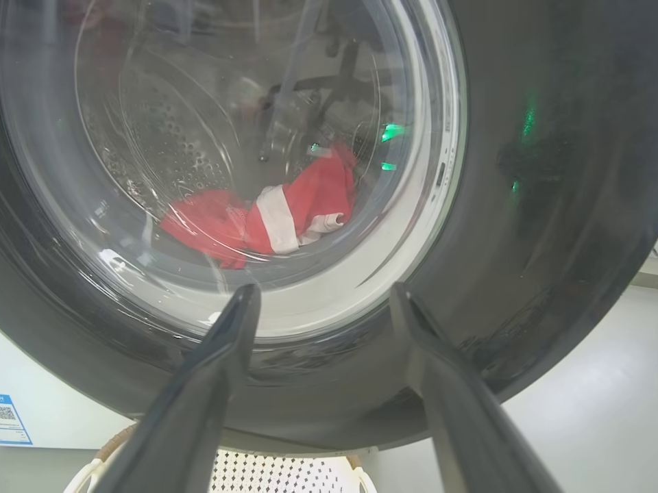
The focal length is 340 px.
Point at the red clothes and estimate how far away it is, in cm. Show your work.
Location: (269, 219)
Edges: (184, 243), (353, 183)
Apparent span = √((353 - 184)² + (243 - 183)²) = 179 px
Physical span ≈ 20.1 cm
Depth = focal length × physical span / apparent span = 340 × 20.1 / 179 = 38.2 cm
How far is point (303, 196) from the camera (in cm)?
39.6
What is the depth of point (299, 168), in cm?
38.8
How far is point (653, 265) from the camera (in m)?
1.559
